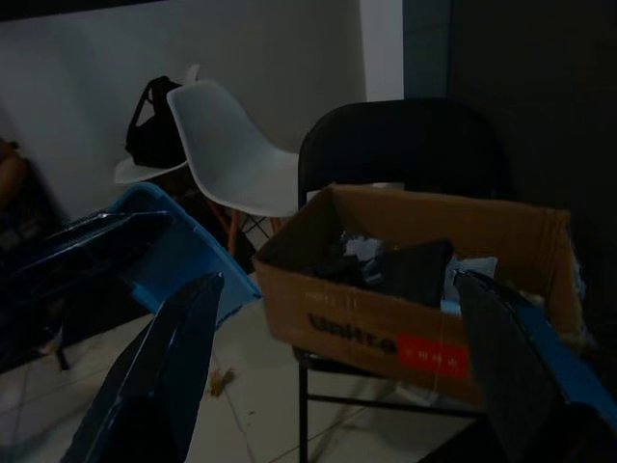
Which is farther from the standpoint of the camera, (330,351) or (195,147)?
(195,147)

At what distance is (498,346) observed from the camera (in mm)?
87

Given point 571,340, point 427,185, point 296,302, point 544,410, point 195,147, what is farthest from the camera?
point 195,147

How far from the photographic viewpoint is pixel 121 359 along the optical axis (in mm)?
72

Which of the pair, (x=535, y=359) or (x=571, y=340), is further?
(x=571, y=340)

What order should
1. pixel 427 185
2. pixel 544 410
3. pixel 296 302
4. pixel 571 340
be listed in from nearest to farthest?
pixel 544 410 → pixel 571 340 → pixel 296 302 → pixel 427 185

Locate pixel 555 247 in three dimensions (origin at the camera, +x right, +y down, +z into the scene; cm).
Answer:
(40.6, 3.8, 63.7)

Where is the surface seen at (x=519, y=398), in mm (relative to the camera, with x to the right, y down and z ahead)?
(43, 35, 78)

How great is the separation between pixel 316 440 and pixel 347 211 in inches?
22.11

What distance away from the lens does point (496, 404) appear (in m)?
0.088

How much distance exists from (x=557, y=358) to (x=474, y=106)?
0.877 m

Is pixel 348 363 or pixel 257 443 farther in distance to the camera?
pixel 257 443

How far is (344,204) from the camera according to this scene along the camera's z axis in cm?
84.5

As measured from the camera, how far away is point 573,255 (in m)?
0.552

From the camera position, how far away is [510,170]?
80.5 centimetres

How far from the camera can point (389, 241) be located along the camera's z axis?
0.824 m

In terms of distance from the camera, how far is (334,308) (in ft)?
1.887

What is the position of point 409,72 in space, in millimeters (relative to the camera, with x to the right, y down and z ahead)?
(222, -329, 850)

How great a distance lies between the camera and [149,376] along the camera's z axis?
0.231ft

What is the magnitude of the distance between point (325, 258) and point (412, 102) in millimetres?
374

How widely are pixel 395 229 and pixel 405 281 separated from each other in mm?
258

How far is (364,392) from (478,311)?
1.039 metres

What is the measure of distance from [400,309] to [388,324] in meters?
0.040
